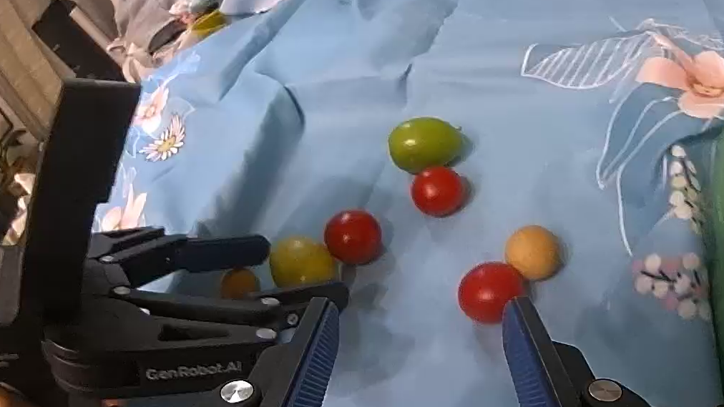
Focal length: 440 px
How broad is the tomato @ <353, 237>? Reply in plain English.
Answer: 0.032 meters or so.
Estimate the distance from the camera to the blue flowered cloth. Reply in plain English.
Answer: Its depth is about 0.264 meters.
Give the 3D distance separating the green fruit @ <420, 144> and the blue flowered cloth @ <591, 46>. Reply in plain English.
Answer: Straight line: 0.131 meters.
